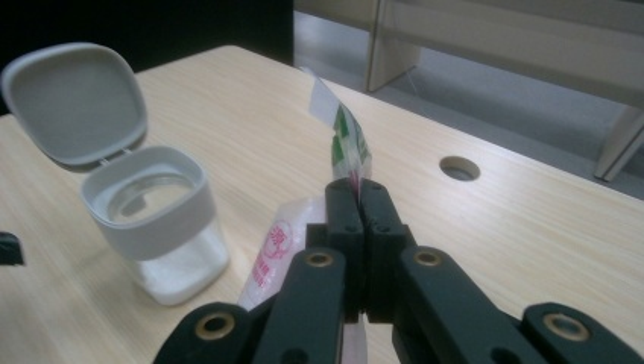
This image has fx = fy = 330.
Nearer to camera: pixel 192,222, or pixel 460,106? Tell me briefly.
Looks like pixel 192,222.
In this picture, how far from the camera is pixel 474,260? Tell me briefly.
About 12.4 inches from the camera.
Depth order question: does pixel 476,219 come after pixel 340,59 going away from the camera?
No.
